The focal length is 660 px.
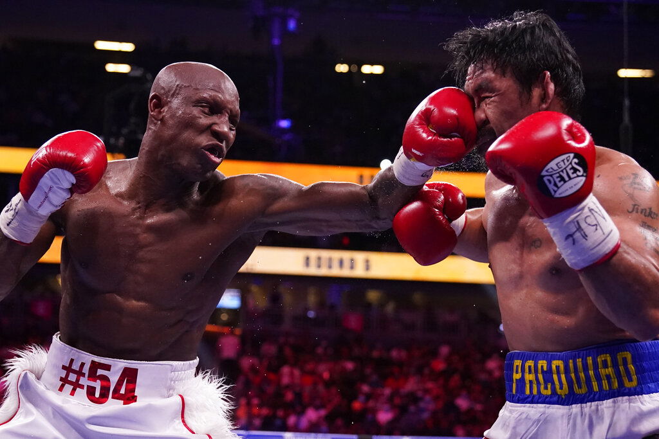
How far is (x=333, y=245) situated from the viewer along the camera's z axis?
893 centimetres

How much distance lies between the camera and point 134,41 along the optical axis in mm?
9414

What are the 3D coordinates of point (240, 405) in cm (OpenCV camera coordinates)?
(-122, 255, 901)

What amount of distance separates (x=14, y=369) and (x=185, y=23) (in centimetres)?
834

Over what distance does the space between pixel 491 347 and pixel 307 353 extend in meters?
2.93

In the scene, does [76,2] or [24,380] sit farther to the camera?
[76,2]

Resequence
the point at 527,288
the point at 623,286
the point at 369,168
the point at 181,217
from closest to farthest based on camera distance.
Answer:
the point at 623,286 < the point at 527,288 < the point at 181,217 < the point at 369,168

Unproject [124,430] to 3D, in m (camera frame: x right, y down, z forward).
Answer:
(-0.61, 0.63, 1.97)

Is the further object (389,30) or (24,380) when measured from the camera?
(389,30)

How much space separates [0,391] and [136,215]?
6175mm

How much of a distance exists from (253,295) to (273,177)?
26.0 ft

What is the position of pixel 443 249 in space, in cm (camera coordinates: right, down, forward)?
(37, 10, 218)

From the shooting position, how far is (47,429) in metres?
1.98

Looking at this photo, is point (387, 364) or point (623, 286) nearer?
point (623, 286)

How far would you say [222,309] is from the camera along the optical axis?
30.8 ft

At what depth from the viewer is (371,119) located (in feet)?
31.3

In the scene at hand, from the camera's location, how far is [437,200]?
221cm

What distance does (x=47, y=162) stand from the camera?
2.08 meters

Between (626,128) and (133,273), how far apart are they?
475cm

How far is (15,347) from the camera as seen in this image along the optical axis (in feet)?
29.9

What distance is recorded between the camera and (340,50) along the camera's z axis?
31.4 ft

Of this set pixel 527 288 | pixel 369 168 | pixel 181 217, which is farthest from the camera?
pixel 369 168

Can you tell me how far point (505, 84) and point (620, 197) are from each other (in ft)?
1.64
